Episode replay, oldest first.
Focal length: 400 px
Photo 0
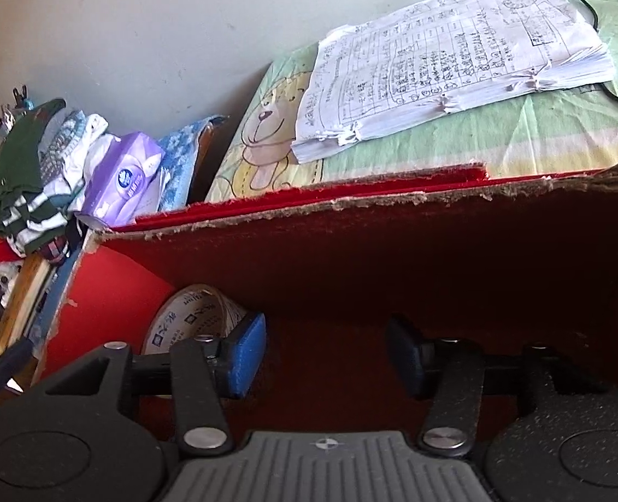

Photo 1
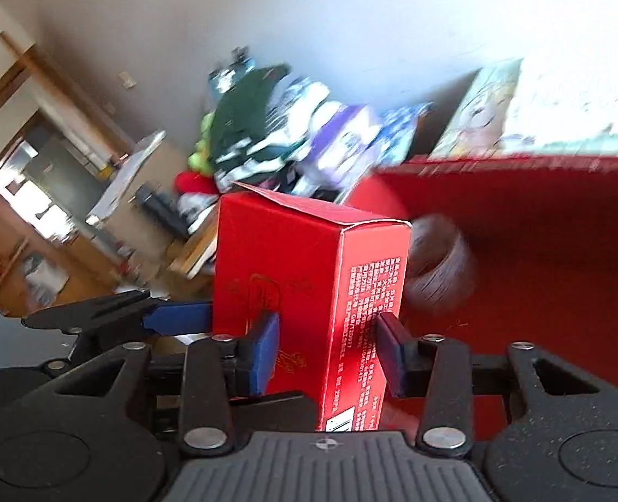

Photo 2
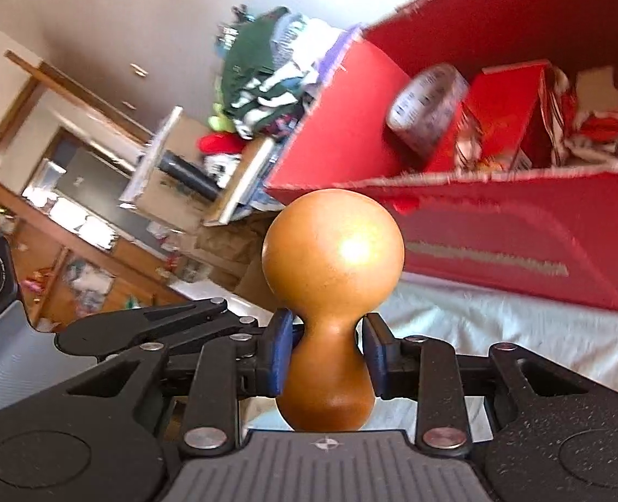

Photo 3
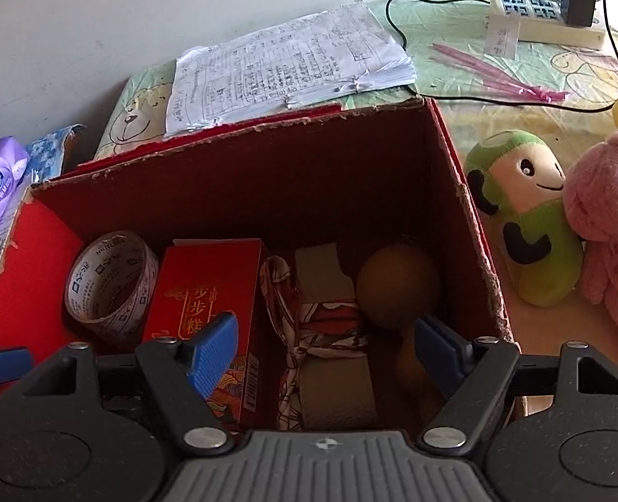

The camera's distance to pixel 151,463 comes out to five centimetres.
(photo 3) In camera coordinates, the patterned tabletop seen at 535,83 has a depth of thirty-eight centimetres.
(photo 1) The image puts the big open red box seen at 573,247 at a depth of twenty-six centimetres.
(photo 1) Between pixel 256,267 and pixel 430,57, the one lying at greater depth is pixel 430,57.
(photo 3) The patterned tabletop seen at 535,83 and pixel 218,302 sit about forty centimetres from each other.
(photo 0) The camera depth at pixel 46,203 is fifty-eight centimetres.
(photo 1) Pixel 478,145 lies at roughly forty-nine centimetres from the camera.
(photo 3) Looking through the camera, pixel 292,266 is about twenty-nine centimetres away.
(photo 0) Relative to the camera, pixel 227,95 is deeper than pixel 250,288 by forty centimetres.
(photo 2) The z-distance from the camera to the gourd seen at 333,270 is twelve centimetres.
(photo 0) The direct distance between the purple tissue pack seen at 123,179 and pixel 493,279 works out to fifty-four centimetres.
